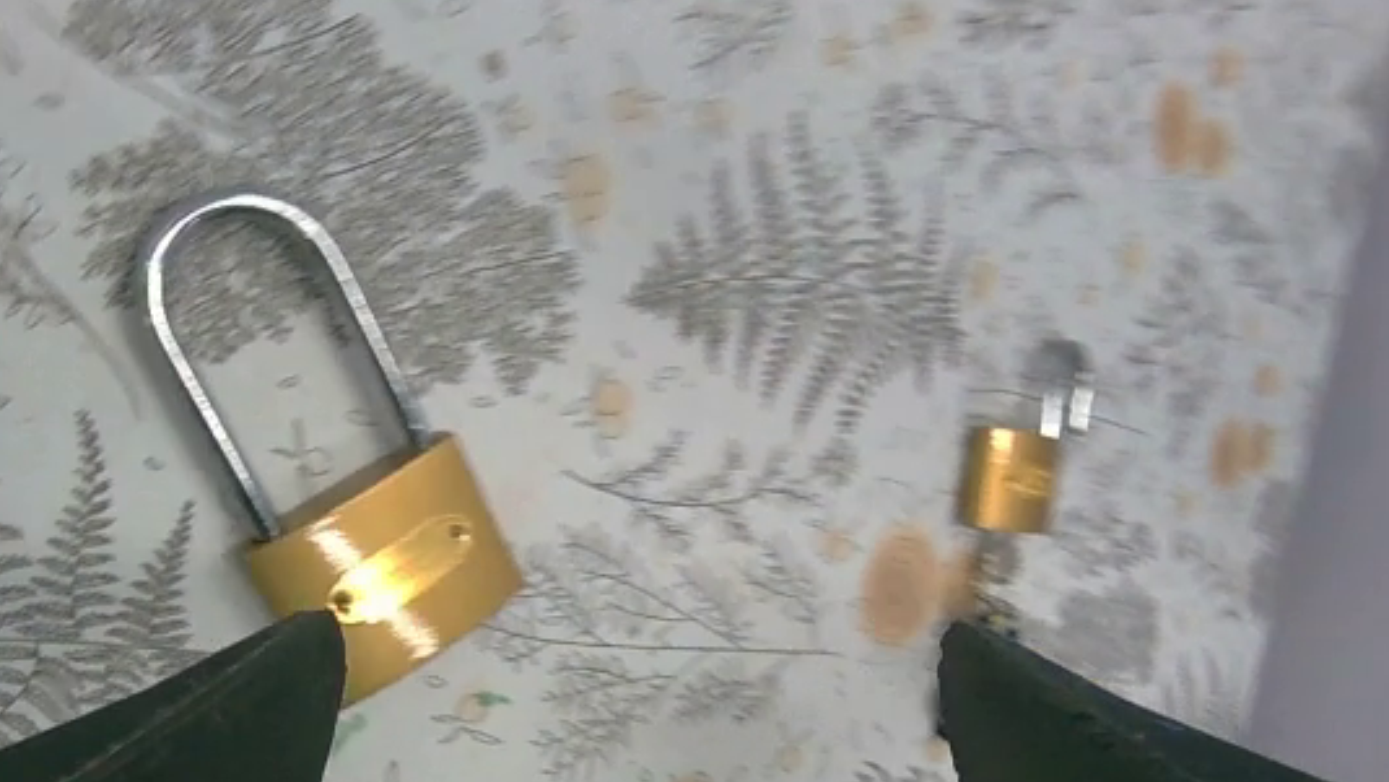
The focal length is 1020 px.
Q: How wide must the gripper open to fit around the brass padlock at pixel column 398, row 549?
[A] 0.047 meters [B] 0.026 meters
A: A
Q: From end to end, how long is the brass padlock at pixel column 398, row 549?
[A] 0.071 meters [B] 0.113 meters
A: B
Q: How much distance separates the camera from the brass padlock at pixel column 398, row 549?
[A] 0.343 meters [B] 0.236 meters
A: B
